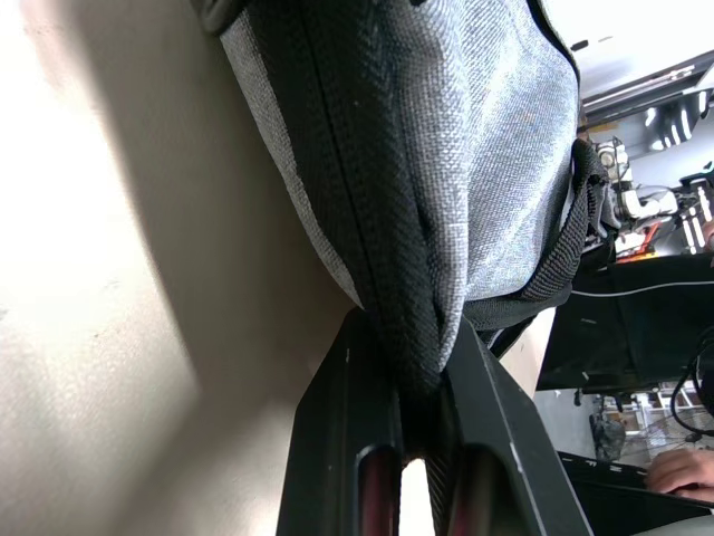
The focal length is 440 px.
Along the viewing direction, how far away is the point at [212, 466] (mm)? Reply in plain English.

The depth of the point at [212, 466] is 79 mm.

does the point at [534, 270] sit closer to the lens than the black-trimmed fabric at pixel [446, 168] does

no

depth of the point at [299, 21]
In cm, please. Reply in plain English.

The point at [299, 21] appears at a camera distance of 6.0 cm.

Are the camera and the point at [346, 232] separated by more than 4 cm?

yes

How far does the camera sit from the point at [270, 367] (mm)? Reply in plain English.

The range from the camera to the point at [270, 367] is 94 mm.

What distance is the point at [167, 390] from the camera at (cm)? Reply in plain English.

The distance from the camera to the point at [167, 390] is 7.6 cm.

